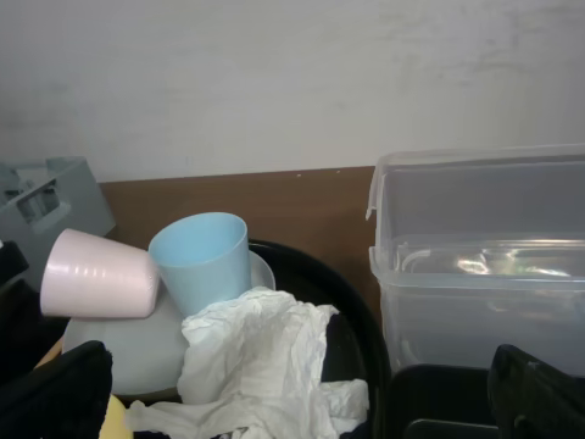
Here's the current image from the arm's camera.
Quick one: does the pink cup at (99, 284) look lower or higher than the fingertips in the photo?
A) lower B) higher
B
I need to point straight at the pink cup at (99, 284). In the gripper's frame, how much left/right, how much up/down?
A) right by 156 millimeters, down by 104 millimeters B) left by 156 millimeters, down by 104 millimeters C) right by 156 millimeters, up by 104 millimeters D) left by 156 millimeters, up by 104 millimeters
B
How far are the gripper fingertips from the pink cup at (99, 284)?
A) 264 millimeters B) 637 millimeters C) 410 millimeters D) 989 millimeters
A
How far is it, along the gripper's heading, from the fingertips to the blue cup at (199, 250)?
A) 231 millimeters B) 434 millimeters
A
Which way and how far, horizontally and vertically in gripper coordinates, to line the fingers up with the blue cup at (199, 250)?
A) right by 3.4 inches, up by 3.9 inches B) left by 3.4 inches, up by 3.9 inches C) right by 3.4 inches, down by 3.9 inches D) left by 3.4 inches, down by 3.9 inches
D
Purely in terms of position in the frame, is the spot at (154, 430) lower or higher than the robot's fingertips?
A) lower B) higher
A
